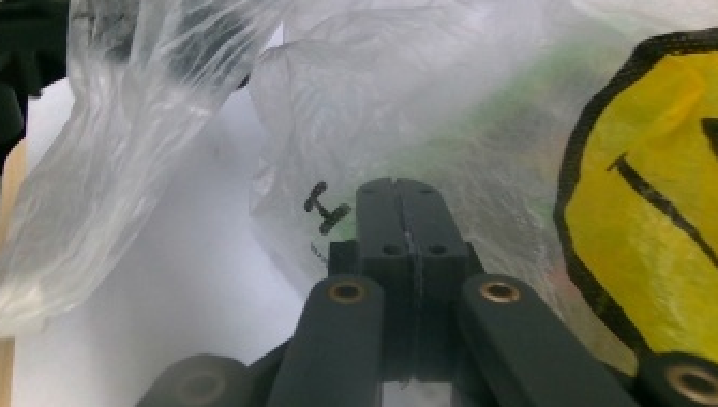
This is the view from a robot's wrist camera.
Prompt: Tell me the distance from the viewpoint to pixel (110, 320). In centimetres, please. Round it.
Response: 19

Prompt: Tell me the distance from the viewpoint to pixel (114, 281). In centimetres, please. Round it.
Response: 20

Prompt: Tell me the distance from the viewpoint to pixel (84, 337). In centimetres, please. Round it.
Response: 19

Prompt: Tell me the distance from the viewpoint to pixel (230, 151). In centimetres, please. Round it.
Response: 23

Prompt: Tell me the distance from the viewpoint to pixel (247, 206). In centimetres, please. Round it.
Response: 21

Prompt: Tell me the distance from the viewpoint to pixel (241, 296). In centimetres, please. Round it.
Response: 18

